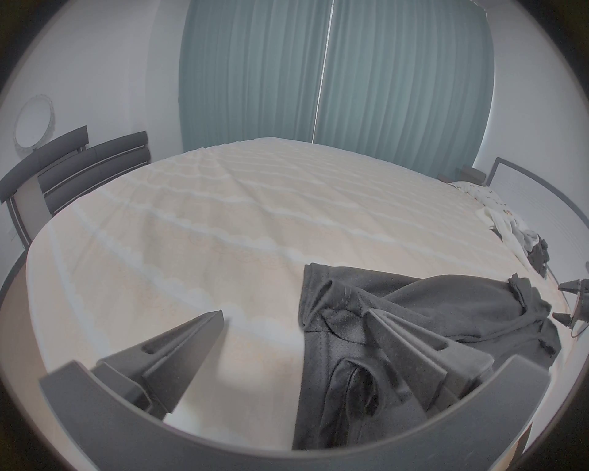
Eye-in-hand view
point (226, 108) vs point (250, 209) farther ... Point (226, 108)
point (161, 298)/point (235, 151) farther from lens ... Point (235, 151)
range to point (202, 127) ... 1.438 m
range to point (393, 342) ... 0.063 m
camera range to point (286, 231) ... 0.189 m
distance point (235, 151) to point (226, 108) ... 1.304 m
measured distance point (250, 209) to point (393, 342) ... 0.209 m
